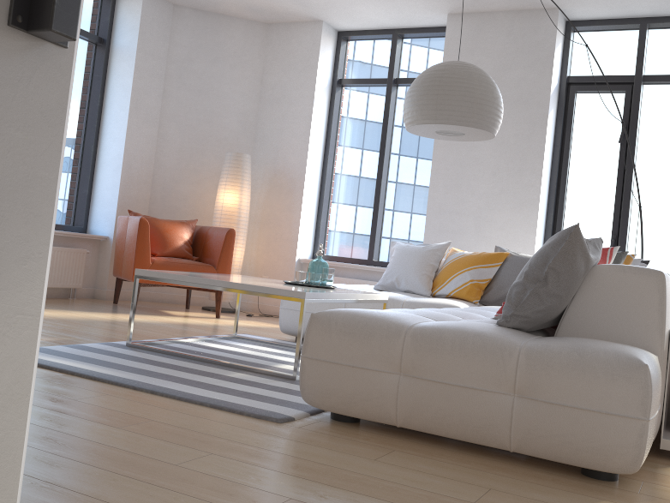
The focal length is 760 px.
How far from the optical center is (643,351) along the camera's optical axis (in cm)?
271

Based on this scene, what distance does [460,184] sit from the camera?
6855mm

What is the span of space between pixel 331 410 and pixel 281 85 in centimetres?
539

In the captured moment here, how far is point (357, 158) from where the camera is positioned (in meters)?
7.83

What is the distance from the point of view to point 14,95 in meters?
1.14

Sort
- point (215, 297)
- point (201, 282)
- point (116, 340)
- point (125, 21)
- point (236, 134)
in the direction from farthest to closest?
point (236, 134) > point (125, 21) > point (215, 297) > point (116, 340) > point (201, 282)

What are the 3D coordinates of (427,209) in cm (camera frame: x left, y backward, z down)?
(-85, -698, -39)

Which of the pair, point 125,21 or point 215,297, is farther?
point 125,21

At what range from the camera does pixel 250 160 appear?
292 inches

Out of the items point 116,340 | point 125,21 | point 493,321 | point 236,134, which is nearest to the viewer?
point 493,321

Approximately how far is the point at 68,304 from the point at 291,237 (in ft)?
7.48

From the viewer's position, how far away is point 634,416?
242 cm

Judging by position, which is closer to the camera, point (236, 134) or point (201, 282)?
point (201, 282)

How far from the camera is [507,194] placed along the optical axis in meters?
6.67

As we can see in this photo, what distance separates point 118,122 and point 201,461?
5.56 m

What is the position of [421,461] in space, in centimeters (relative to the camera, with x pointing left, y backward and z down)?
(-28, -251, 68)

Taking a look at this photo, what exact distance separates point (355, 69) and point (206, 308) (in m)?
2.91

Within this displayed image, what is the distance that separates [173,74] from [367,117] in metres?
2.02

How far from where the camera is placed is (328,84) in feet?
25.6

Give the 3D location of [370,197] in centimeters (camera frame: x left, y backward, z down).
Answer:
(-36, -774, -55)

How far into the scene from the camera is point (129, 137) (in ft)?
23.5

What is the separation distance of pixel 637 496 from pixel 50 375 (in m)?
2.28
